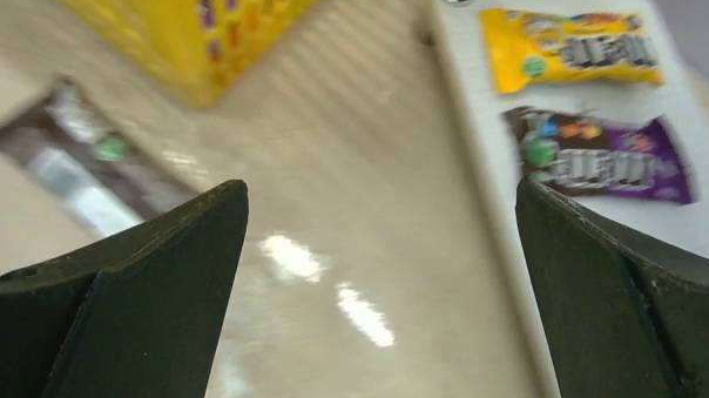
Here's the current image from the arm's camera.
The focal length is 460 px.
Q: Turn this photo upside down. Is the purple packet seen at <601, 157> then to the right or left of the gripper?
A: left
Q: Suppose the picture is shown in a mirror. Does the purple packet seen at <601, 157> then appear on the left?
A: yes
Q: Rotate this image 180 degrees: would the purple packet seen at <601, 157> then appear lower than the yellow packet seen at <576, 51>?
A: no
